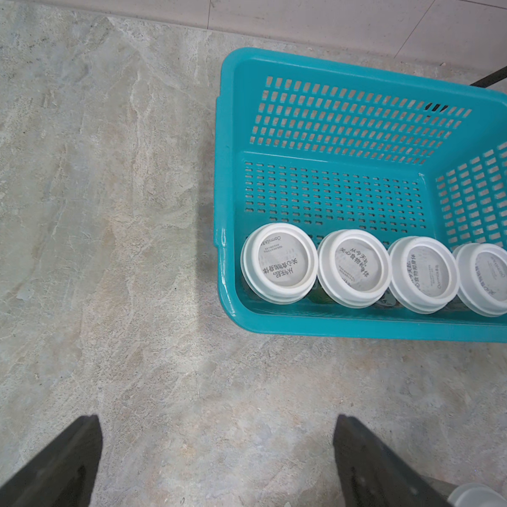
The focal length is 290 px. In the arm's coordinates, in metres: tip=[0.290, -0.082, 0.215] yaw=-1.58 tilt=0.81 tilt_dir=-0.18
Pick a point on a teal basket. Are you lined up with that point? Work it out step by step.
Teal basket: at (387, 153)
Where the gripper would land if lowered straight down: (185, 385)
Error right in the picture ≈ 0.255 m
Error up in the picture ≈ 0.263 m
Picture right, in the arm's axes = (cos(yaw), sin(yaw)) = (cos(-1.58), sin(-1.58)) = (-0.009, -1.000)
Picture up, in the arm's axes = (-sin(yaw), cos(yaw)) = (1.000, -0.009)
Move = error right · picture right + error up · picture up = 0.255 · (-0.009, -1.000) + 0.263 · (1.000, -0.009) = (0.261, -0.257) m
Goal = tip + move = (0.290, -0.082) + (0.261, -0.257) = (0.551, -0.339) m
Length of the move = √(0.261² + (-0.257)²) = 0.366 m
Lined up (within 0.02 m)? 0.366 ≥ 0.02, so no
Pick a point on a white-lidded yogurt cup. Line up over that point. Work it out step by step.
White-lidded yogurt cup: at (279, 256)
Where the gripper would land if lowered straight down: (185, 385)
Error right in the picture ≈ 0.079 m
Error up in the picture ≈ 0.107 m
Picture right, in the arm's axes = (cos(yaw), sin(yaw)) = (cos(-1.58), sin(-1.58)) = (-0.009, -1.000)
Picture up, in the arm's axes = (-sin(yaw), cos(yaw)) = (1.000, -0.009)
Move = error right · picture right + error up · picture up = 0.079 · (-0.009, -1.000) + 0.107 · (1.000, -0.009) = (0.106, -0.080) m
Goal = tip + move = (0.290, -0.082) + (0.106, -0.080) = (0.396, -0.162) m
Length of the move = √(0.106² + (-0.080)²) = 0.133 m
Lined up already (within 0.02 m)? 0.133 ≥ 0.02, so no
